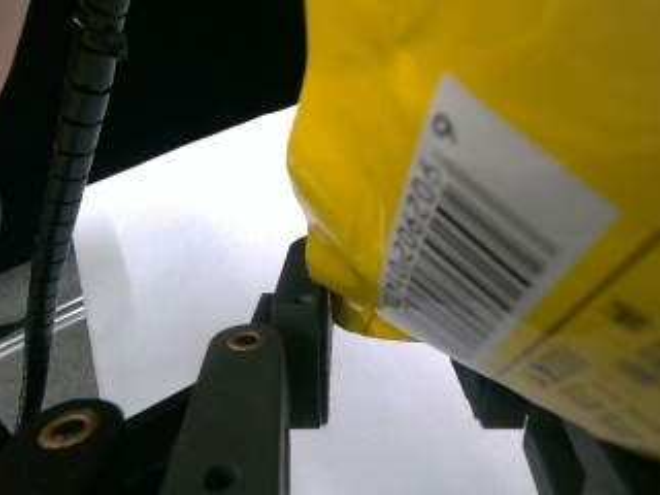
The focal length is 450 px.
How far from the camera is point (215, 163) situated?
36.9 centimetres

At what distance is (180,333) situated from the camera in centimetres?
26.7

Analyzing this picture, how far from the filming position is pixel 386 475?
19.3cm

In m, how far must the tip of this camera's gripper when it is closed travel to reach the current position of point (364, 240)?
0.040

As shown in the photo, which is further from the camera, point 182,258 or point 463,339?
point 182,258

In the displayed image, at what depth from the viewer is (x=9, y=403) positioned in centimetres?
102.3

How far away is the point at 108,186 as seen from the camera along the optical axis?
372mm

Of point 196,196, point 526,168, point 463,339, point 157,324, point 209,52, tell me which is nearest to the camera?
point 526,168

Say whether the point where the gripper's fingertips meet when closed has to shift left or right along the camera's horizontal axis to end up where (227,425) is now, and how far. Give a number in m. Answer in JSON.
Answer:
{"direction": "left", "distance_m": 0.028}

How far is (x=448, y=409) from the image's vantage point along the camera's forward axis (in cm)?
20.7

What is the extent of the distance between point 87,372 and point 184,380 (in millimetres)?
967

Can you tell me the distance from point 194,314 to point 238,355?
21.3 centimetres

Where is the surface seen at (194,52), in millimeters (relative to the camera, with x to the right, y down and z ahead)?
(-255, -370, 860)

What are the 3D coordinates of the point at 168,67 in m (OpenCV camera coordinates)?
(-0.305, -0.342, 0.860)

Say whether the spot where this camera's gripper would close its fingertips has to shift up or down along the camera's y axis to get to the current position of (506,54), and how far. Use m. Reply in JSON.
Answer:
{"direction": "up", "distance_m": 0.025}

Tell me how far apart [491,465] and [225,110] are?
2.956ft

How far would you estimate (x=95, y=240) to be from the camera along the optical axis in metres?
0.334

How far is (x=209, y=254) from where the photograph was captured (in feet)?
0.997

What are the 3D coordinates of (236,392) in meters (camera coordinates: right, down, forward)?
(-0.013, 0.021, 0.065)

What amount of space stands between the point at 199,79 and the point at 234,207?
663 millimetres

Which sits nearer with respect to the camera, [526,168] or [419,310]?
[526,168]

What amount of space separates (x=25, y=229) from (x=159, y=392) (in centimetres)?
108.2

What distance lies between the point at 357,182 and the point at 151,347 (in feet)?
0.761

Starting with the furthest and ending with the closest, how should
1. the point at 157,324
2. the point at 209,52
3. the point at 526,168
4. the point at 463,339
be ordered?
1. the point at 209,52
2. the point at 157,324
3. the point at 463,339
4. the point at 526,168

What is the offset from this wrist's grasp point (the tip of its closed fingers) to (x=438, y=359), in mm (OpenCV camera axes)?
(40, 50, 112)

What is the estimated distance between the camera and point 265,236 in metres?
0.306

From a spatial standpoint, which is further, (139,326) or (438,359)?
(139,326)
